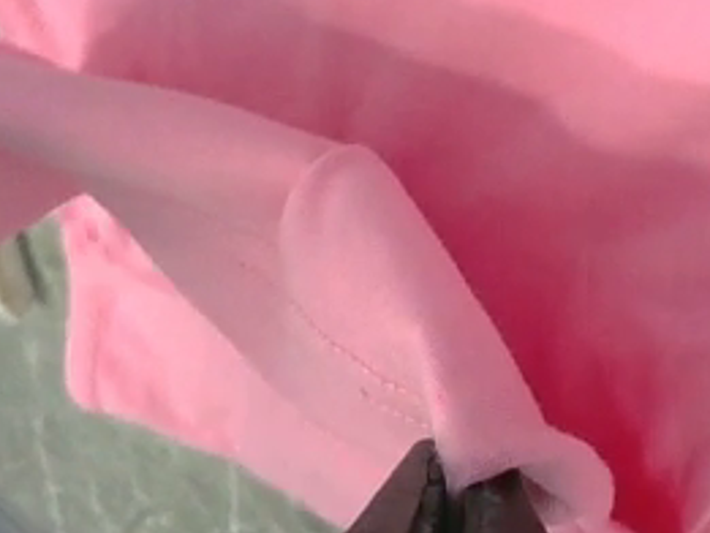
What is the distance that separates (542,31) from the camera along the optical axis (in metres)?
0.173

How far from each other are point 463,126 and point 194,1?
7.7cm

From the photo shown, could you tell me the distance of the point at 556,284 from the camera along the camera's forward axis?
0.194 metres

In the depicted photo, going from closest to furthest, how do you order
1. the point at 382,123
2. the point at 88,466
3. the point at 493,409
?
the point at 493,409 → the point at 382,123 → the point at 88,466

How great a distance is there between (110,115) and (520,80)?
6.8 centimetres

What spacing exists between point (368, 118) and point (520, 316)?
0.159 ft

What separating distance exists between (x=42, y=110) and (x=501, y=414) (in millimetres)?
96

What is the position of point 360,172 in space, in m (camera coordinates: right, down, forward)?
(0.001, -0.014, 0.165)

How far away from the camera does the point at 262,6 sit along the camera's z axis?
0.224 m

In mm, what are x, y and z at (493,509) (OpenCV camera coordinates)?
(15, 26, 111)

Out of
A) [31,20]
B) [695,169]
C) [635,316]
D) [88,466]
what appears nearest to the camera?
[695,169]

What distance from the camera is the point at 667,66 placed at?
0.159 meters

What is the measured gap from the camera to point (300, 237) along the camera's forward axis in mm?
163

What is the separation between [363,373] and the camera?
0.164 metres

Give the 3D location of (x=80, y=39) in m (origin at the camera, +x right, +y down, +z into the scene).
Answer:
(-0.066, -0.055, 0.277)

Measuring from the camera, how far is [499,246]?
0.657ft

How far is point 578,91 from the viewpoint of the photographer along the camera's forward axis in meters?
0.173

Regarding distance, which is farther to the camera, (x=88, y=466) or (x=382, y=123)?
(x=88, y=466)

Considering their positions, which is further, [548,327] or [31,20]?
[31,20]

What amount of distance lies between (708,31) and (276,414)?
17.7cm

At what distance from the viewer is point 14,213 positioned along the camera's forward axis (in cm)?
22.5

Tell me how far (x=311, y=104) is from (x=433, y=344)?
91mm

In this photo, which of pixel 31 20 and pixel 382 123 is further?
pixel 31 20
